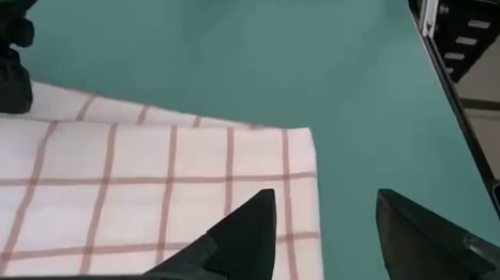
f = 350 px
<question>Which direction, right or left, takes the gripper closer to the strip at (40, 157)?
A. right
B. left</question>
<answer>B</answer>
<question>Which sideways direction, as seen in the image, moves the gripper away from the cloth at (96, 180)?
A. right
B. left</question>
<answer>A</answer>
